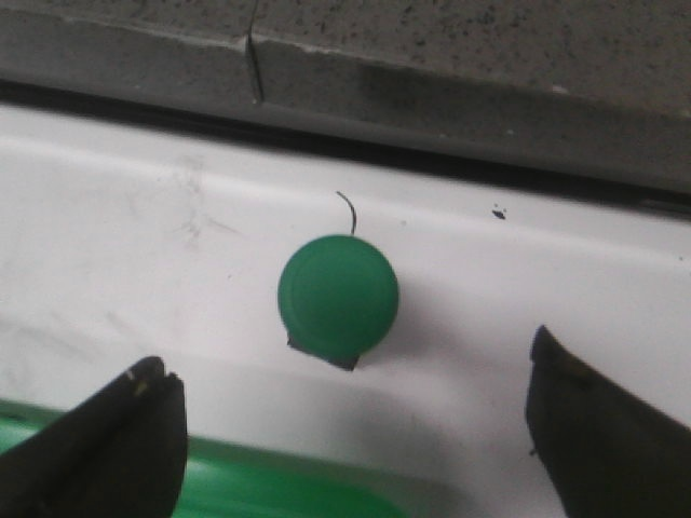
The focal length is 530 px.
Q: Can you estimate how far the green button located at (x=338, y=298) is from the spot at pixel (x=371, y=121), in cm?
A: 7.5 cm
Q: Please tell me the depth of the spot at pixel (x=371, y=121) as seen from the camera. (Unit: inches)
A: 8.0 in
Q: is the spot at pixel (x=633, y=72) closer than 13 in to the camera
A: Yep
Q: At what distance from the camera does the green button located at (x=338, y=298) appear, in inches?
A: 6.6 in
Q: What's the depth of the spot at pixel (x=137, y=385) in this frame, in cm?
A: 9.7 cm
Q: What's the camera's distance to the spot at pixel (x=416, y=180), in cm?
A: 25.9 cm
